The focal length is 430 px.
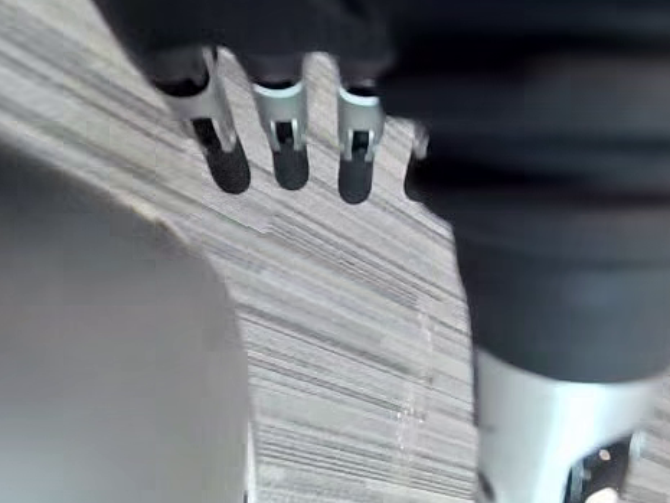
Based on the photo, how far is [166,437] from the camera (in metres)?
0.09

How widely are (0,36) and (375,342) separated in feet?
1.81

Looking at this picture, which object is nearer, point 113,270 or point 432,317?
point 113,270

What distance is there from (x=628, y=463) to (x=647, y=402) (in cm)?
1.5

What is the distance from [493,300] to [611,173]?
0.076 feet

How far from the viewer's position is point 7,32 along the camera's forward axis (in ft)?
1.52

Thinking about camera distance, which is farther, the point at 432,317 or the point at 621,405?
the point at 432,317

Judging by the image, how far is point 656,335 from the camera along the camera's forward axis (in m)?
0.06

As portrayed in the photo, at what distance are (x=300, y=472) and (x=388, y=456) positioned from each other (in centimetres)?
14.7

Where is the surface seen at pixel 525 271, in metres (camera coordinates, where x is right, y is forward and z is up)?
(0.026, 0.059, -0.003)

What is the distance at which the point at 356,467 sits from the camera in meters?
0.60

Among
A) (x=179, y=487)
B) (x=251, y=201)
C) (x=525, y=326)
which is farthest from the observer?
(x=251, y=201)

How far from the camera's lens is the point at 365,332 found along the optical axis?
2.083 feet

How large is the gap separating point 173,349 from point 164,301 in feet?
0.04

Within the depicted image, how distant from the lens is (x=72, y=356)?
78 millimetres

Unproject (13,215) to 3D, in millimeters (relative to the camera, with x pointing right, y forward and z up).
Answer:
(-60, 85, 6)

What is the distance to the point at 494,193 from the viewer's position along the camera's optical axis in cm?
5.5

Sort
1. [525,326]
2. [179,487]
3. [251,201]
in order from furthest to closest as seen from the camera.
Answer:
[251,201], [179,487], [525,326]

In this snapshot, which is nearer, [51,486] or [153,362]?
[51,486]

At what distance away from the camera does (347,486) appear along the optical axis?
1.930ft

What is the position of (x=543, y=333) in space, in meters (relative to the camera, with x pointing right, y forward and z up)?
(0.032, 0.064, -0.012)

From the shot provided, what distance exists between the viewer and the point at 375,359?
2.093 feet

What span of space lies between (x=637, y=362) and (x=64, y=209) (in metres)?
0.11
